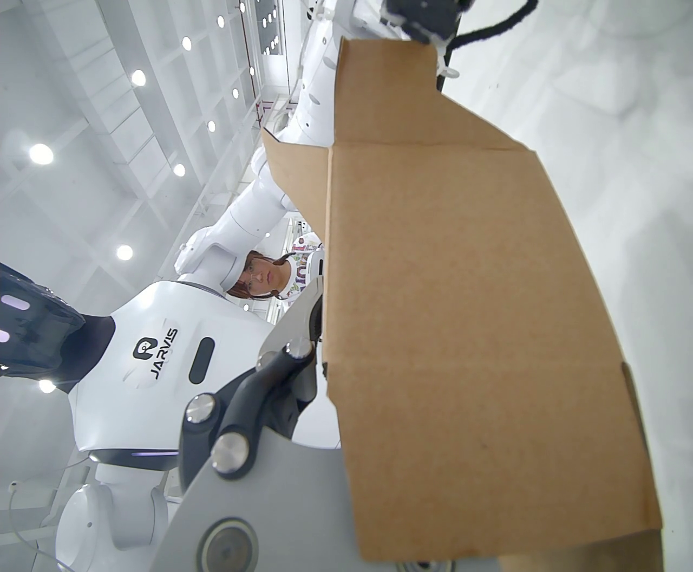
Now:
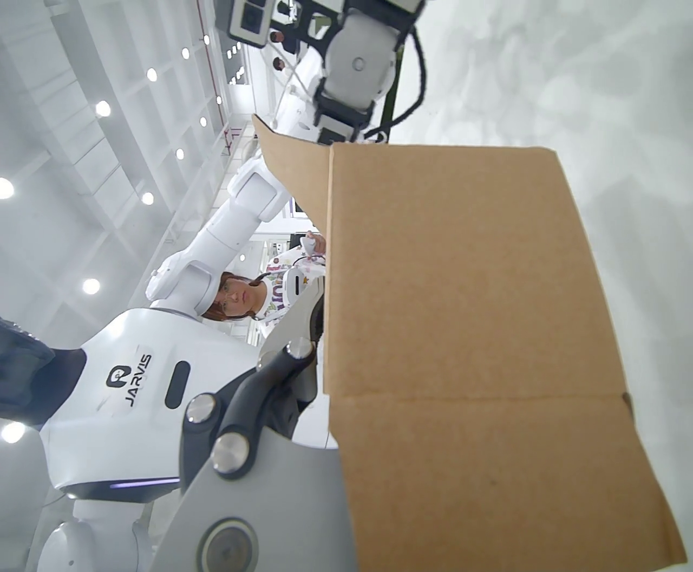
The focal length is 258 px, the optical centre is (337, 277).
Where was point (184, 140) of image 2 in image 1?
[216, 112]
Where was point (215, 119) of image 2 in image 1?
[247, 91]
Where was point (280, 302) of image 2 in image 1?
[303, 284]
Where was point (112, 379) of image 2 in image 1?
[139, 350]
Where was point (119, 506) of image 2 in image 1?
[140, 472]
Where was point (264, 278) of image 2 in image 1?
[289, 258]
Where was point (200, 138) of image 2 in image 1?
[231, 111]
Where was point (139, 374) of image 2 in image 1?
[165, 347]
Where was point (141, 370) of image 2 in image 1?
[167, 344]
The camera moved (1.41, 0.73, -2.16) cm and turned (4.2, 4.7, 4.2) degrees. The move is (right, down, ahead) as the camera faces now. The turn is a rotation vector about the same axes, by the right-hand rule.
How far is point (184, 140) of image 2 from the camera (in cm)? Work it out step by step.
Match in image 1: (216, 112)
Lens distortion: too large to triangulate
Estimated depth ≈ 556.6 cm
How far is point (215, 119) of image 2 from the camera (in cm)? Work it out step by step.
Match in image 1: (247, 91)
Lens distortion: too large to triangulate
Estimated depth ≈ 630.7 cm
